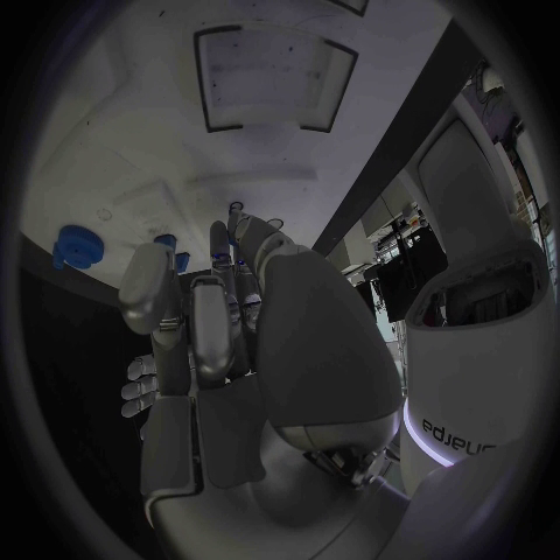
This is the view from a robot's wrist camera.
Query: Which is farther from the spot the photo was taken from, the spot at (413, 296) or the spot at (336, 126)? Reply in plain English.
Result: The spot at (413, 296) is further away.
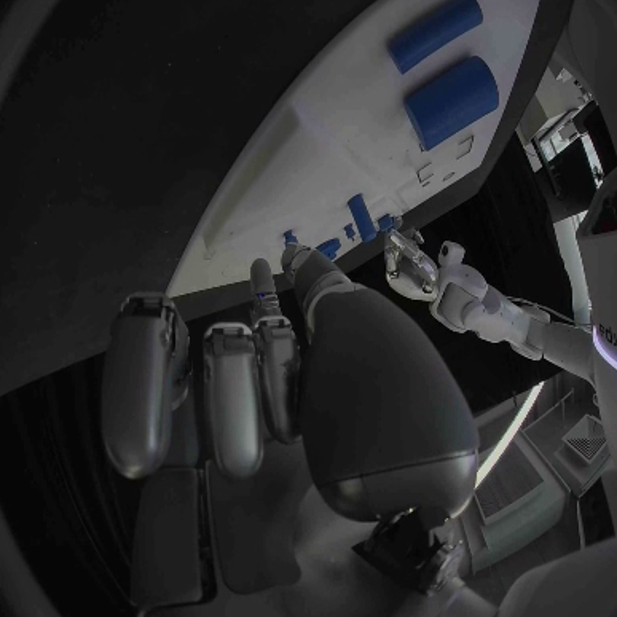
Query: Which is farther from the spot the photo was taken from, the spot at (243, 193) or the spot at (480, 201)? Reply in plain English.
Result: The spot at (480, 201) is further away.
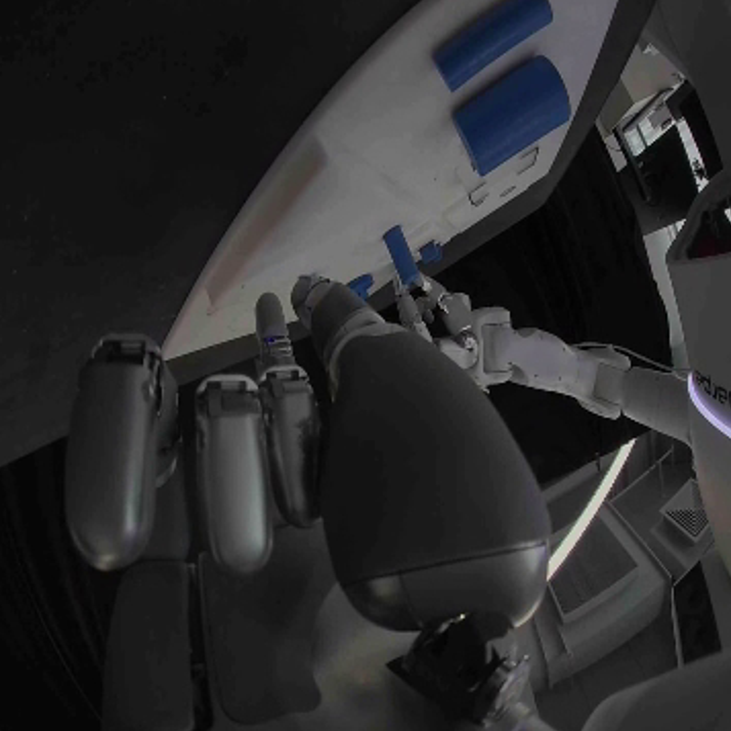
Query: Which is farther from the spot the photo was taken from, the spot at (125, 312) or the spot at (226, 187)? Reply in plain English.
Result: The spot at (125, 312) is further away.
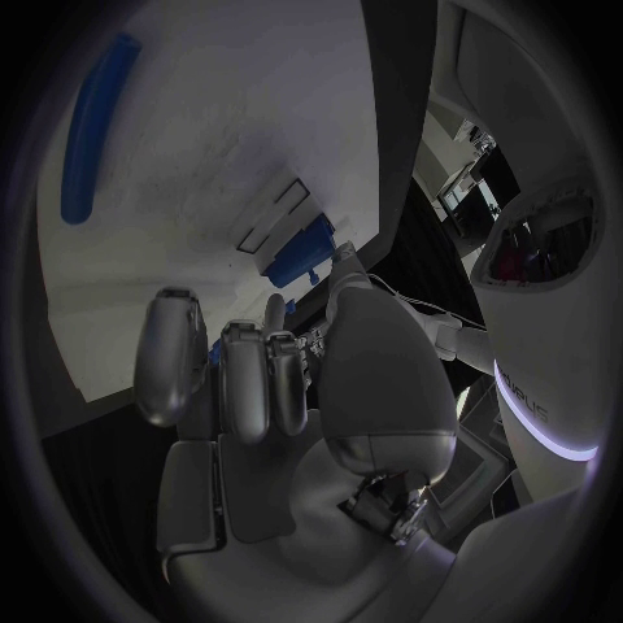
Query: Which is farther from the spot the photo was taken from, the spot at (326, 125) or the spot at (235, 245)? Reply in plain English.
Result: The spot at (235, 245) is further away.
